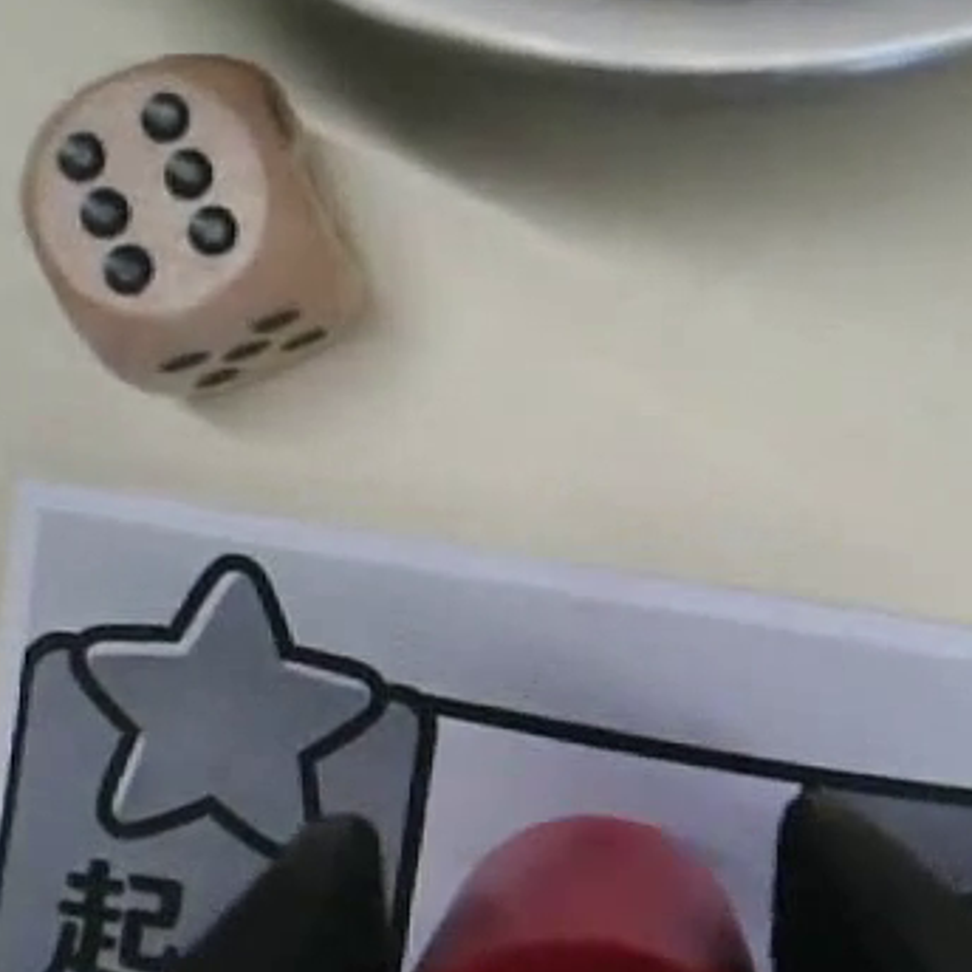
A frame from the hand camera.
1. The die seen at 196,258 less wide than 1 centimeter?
No.
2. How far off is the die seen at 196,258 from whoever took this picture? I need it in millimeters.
~147 millimeters.
